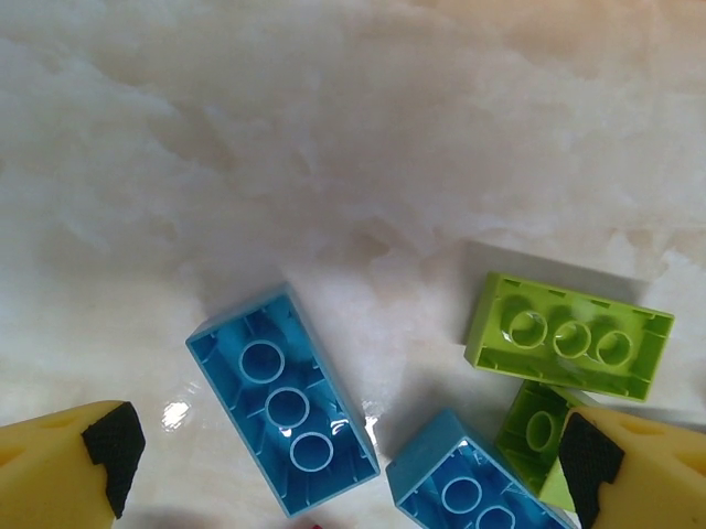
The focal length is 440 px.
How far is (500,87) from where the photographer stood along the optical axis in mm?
141

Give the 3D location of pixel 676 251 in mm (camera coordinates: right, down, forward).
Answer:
(119, -6, 154)

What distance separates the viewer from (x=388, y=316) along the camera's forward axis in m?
0.149

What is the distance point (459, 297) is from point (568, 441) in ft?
0.212

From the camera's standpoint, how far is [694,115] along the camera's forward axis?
148mm

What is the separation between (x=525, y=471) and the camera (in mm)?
140

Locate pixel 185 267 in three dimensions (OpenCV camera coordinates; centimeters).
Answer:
(-5.2, 0.0, 14.0)

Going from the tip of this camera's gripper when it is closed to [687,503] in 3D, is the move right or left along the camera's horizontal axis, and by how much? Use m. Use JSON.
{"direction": "right", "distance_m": 0.048}

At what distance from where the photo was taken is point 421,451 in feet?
0.473

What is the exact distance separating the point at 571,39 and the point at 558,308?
0.290ft

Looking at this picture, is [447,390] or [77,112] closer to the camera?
[77,112]

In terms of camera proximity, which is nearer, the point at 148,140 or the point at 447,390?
the point at 148,140

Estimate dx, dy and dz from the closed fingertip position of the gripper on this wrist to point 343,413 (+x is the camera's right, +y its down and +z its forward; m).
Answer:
(-0.001, 0.013, 0.046)

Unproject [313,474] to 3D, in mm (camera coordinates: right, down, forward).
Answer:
(-10, 65, 136)

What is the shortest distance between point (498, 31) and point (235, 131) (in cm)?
9.0

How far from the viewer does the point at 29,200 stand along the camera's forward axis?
0.133m

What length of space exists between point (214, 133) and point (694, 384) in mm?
196

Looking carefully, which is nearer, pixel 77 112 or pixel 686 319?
pixel 77 112

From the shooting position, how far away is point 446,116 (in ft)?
0.461

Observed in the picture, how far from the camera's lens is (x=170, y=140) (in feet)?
0.441

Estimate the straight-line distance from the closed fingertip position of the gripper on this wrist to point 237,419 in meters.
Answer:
0.045

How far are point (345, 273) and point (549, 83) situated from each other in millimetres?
92

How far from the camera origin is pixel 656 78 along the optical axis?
14.5cm

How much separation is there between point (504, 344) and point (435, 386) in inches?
1.13

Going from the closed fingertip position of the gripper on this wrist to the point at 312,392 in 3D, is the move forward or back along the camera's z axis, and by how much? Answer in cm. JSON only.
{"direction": "forward", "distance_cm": 4.3}
